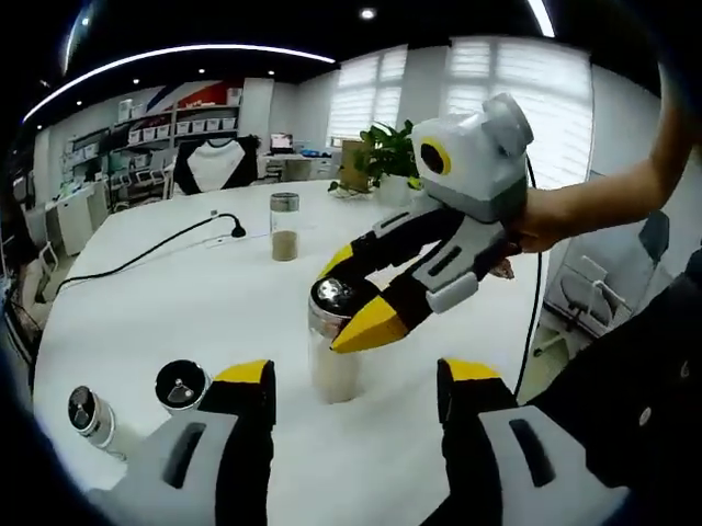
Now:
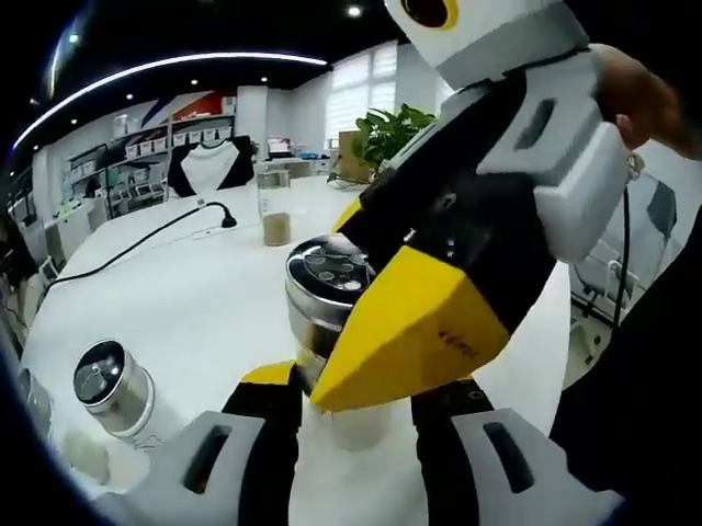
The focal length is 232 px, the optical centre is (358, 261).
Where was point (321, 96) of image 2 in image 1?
[327, 94]
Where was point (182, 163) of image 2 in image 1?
[188, 160]
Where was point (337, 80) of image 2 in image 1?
[343, 79]
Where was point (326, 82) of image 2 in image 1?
[332, 80]
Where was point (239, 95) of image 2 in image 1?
[245, 87]
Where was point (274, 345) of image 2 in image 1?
[289, 352]
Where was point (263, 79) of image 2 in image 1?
[270, 72]
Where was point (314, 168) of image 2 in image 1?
[314, 166]
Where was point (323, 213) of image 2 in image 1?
[326, 230]
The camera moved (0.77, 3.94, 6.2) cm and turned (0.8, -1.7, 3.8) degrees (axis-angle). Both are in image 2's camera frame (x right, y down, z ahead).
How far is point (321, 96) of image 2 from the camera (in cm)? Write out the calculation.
Same point in image 1: (327, 94)
Lens distortion: too large to triangulate
Depth ≈ 356.5 cm
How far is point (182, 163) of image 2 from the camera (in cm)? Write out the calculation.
Same point in image 1: (188, 160)
Lens distortion: too large to triangulate
Depth ≈ 82.1 cm
